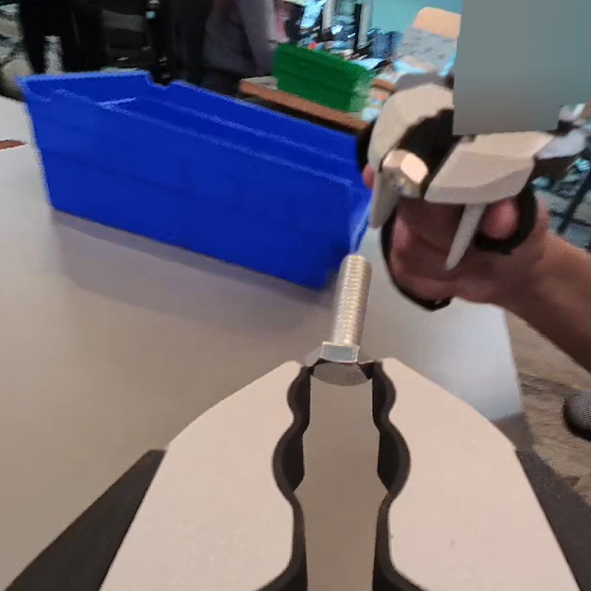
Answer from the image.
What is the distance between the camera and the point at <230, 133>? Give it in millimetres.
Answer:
Maybe 642 millimetres.
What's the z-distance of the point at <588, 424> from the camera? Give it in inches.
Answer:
Estimated at 17.5 inches.
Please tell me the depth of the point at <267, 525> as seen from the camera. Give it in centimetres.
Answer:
The depth is 7.3 centimetres.
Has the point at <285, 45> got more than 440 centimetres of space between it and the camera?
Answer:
no
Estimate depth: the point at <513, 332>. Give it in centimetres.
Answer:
225.9 centimetres from the camera.
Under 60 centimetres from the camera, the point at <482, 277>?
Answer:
yes
